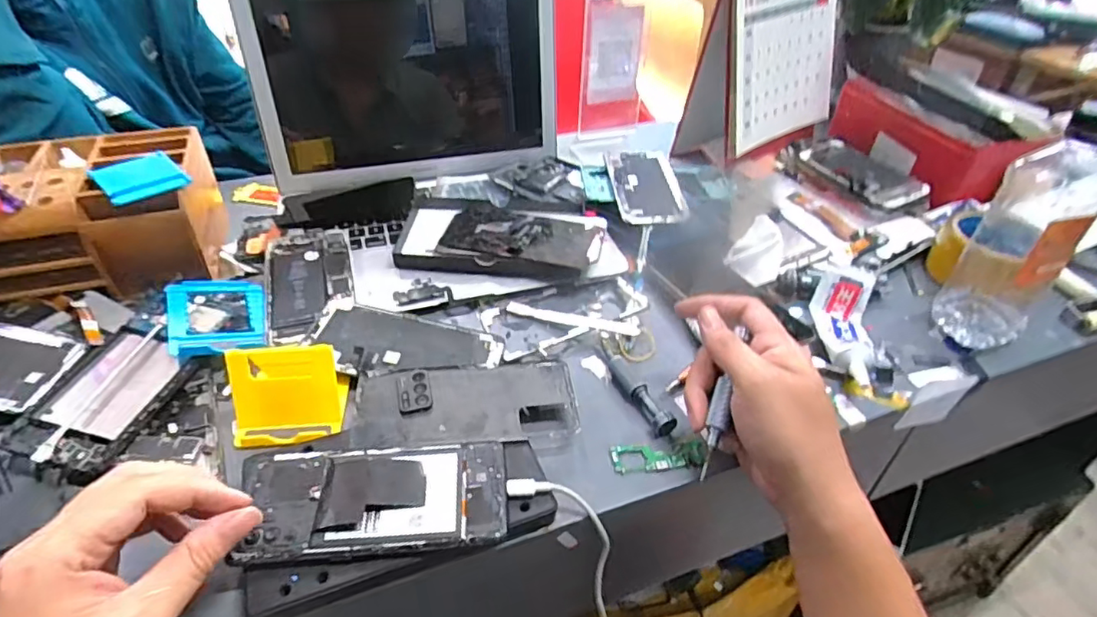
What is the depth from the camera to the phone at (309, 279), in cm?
52.7
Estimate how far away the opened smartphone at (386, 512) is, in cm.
35.7
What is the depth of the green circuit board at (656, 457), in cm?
41.4
